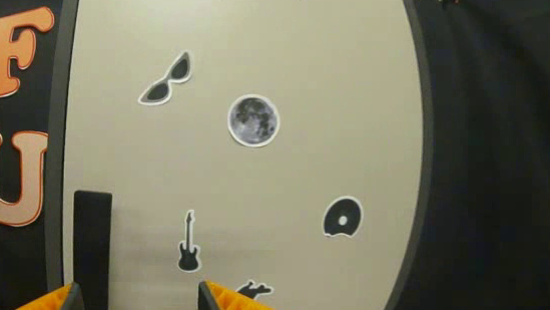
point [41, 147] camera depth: 575 mm
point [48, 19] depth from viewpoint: 571 mm
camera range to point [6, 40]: 540 mm
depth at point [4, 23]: 536 mm
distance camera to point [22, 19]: 551 mm
